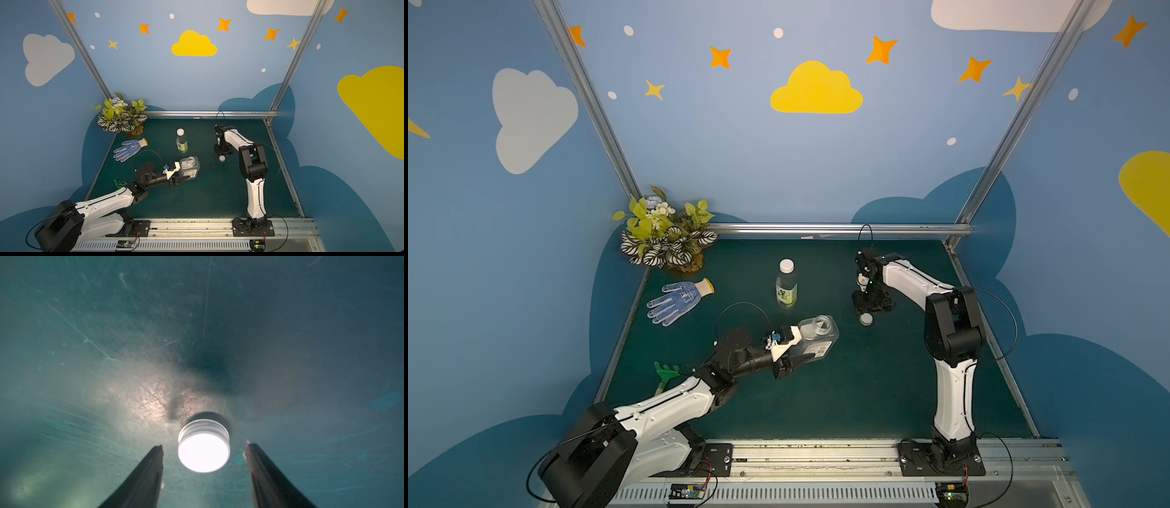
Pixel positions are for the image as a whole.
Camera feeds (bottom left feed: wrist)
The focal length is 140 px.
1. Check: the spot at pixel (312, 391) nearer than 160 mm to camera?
yes
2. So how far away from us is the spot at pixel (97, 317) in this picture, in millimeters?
80 mm
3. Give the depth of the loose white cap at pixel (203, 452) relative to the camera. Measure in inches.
4.1 in
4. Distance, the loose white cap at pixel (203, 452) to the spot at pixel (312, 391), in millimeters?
87 mm
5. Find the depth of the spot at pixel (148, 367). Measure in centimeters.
9.1 cm
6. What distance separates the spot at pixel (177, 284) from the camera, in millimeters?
75 mm
